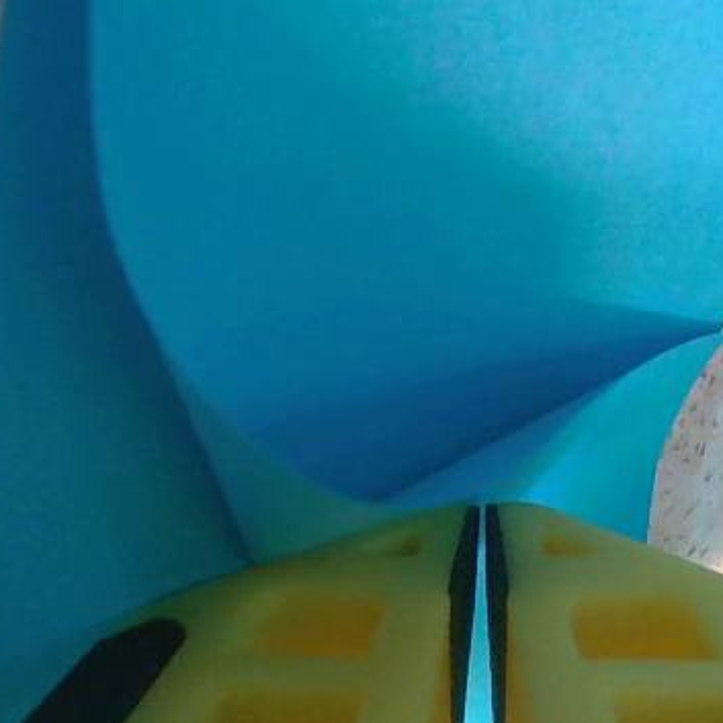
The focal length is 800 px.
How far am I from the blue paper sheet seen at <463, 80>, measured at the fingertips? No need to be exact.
~0.05m
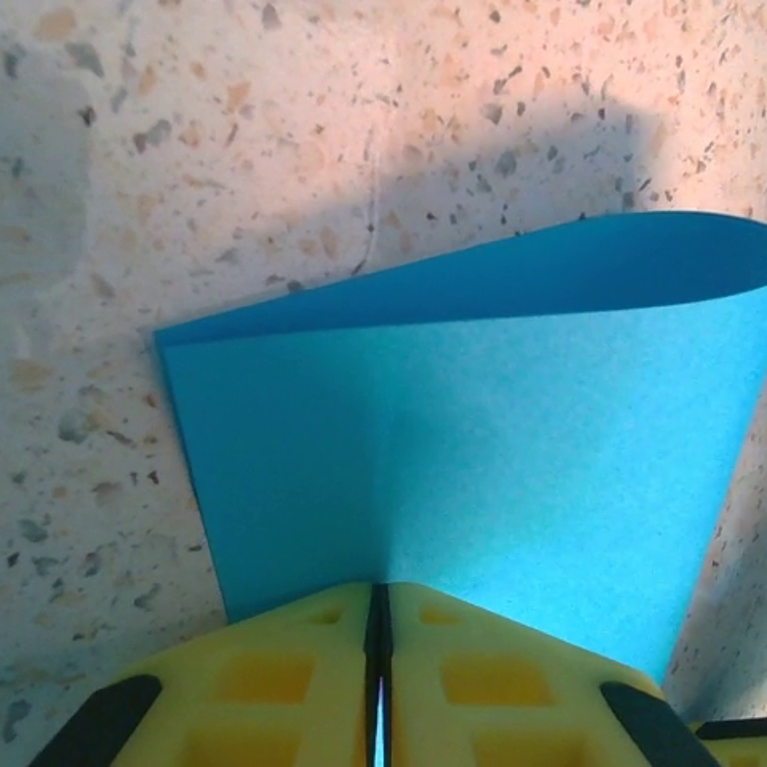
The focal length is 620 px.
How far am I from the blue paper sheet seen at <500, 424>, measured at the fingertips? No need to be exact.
~0.03m
